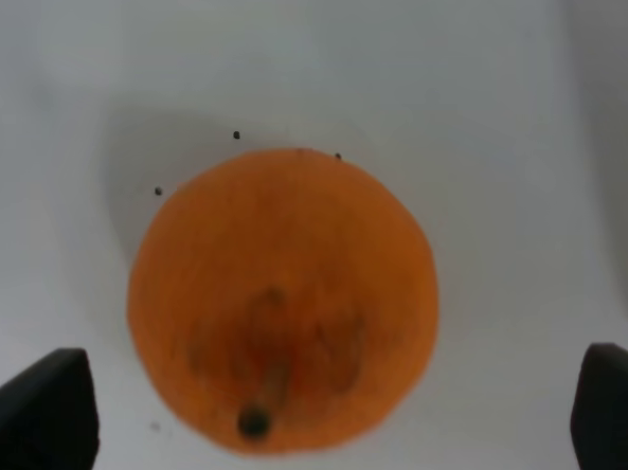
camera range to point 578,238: 0.20 m
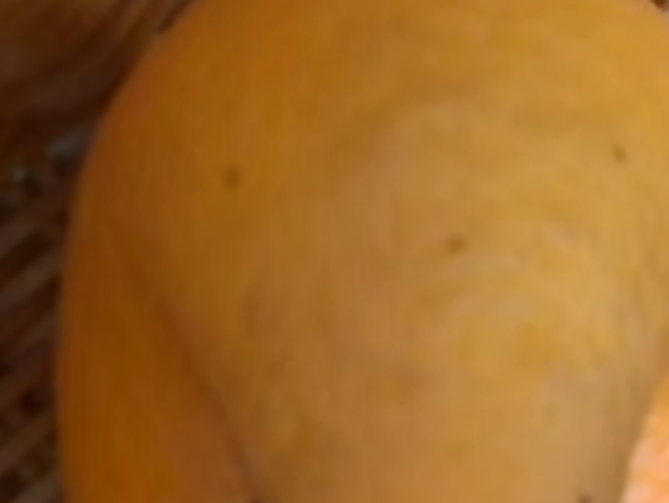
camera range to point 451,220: 0.10 m
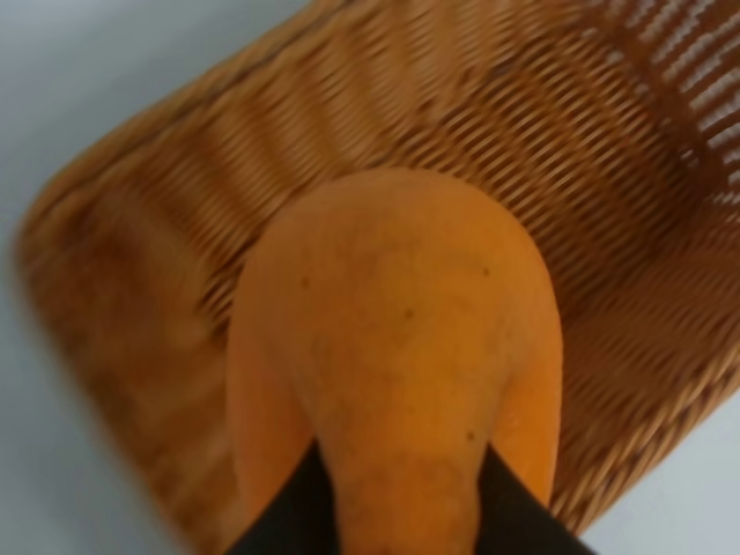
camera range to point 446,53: 0.29 m
